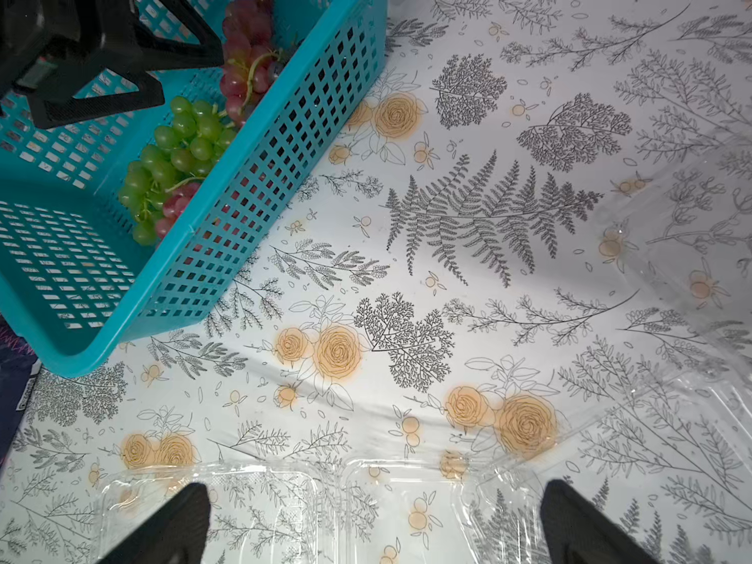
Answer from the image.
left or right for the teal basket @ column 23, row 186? Left
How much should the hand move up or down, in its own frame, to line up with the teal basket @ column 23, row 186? Up by 4.0 cm
